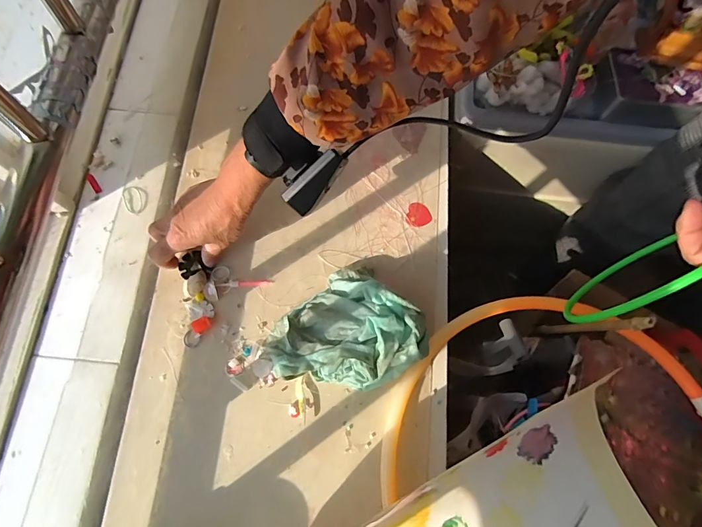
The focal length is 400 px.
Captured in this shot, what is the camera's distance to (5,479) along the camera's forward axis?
0.393 m

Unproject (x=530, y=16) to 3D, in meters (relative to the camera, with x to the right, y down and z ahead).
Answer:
(0.107, -0.149, 0.245)

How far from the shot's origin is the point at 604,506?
36.9 centimetres

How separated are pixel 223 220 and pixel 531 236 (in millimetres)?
765

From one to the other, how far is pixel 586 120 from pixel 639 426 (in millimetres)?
391

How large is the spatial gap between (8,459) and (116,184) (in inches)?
12.85

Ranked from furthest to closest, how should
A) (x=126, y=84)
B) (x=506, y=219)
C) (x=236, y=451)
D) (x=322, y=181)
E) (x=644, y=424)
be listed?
1. (x=506, y=219)
2. (x=126, y=84)
3. (x=644, y=424)
4. (x=236, y=451)
5. (x=322, y=181)

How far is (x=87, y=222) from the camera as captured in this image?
0.479 meters

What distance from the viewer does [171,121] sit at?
20.89 inches

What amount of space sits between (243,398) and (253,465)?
0.228 ft

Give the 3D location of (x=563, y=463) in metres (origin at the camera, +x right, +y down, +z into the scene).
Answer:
(0.195, 0.185, 0.378)

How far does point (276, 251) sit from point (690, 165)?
0.508 m

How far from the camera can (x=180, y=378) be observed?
1.432ft

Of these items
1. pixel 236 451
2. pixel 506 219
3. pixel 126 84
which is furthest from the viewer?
pixel 506 219

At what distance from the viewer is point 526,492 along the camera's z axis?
379mm

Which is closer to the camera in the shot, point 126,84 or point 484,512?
point 484,512

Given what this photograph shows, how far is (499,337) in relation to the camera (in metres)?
0.523

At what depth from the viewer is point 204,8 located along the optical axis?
600mm

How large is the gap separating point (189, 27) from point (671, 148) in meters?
0.692

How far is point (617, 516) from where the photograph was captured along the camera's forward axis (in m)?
0.365

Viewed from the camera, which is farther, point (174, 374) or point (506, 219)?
point (506, 219)

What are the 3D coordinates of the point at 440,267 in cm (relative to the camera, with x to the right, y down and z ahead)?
(11.0, 0.4, 50.1)
